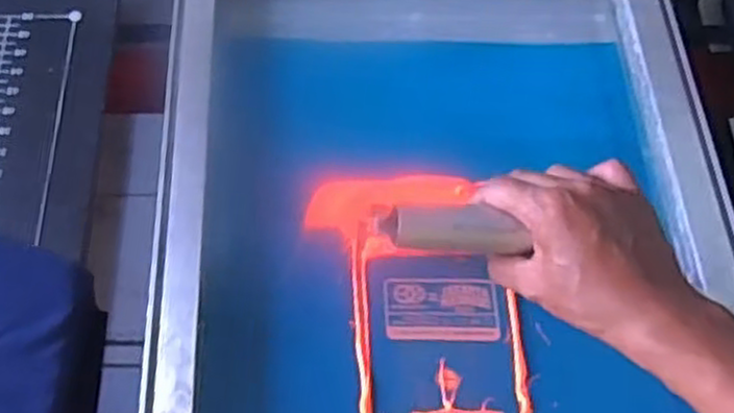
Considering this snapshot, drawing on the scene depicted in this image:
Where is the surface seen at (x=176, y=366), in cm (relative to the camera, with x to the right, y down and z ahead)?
(-12.8, 10.7, 51.2)

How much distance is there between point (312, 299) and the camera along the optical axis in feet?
1.863

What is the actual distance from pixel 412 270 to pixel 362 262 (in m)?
0.037

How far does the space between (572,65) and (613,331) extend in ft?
1.052

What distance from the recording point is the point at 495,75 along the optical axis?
0.688 meters

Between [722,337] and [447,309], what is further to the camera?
[447,309]

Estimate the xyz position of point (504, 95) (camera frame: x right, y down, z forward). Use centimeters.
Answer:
(11.2, -9.4, 68.0)

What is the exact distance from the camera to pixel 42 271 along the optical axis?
571mm

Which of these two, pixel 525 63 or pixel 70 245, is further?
pixel 525 63

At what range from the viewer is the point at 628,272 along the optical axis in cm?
42.7

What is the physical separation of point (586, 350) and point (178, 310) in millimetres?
281

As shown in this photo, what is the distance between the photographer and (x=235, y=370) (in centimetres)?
53.6

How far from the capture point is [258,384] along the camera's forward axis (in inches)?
21.14

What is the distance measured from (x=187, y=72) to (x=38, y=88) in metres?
0.132

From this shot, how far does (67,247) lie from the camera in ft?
1.916

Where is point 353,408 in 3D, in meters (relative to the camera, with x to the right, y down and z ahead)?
(-0.011, 0.137, 0.537)

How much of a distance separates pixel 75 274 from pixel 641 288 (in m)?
0.394

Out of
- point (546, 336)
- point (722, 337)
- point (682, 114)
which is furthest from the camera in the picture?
point (682, 114)

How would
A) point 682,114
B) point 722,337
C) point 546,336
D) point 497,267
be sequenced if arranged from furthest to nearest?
1. point 682,114
2. point 546,336
3. point 497,267
4. point 722,337

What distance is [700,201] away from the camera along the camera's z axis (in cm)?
60.6

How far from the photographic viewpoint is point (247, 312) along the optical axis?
1.821 feet

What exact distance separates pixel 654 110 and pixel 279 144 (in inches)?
11.51

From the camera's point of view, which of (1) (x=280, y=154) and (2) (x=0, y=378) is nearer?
(2) (x=0, y=378)
